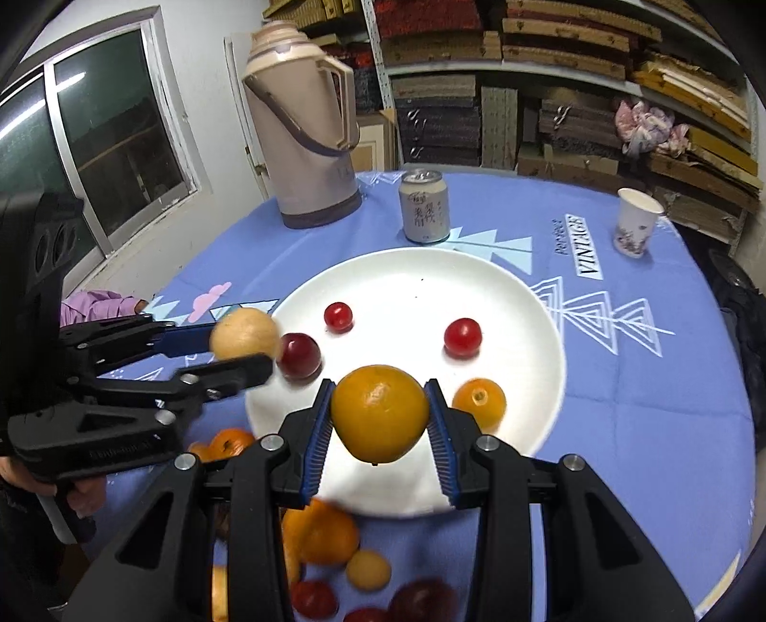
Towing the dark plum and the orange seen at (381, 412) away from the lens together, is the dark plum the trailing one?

No.

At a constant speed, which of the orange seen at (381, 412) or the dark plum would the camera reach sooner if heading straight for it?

The orange.

